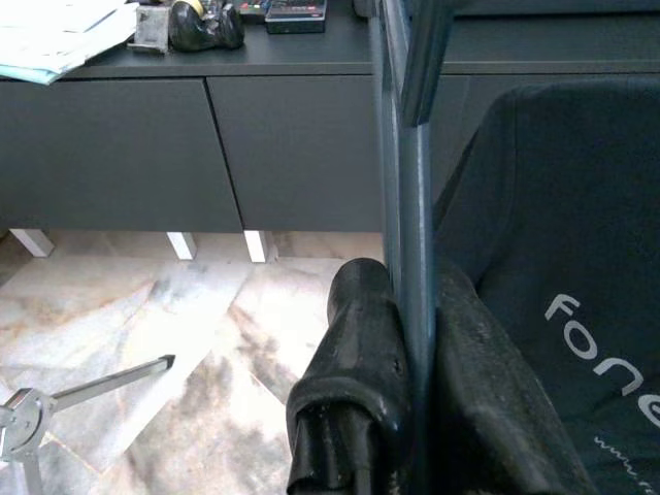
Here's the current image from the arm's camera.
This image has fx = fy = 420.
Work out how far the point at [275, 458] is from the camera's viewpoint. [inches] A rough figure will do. Looks like 30 in.
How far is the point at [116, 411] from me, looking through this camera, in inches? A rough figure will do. Close to 33 in.
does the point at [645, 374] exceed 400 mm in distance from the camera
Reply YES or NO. NO
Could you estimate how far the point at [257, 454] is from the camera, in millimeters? It's about 769 mm away.
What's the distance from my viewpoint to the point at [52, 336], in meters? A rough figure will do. It's 0.96 m away.
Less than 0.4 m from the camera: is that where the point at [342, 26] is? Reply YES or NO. NO
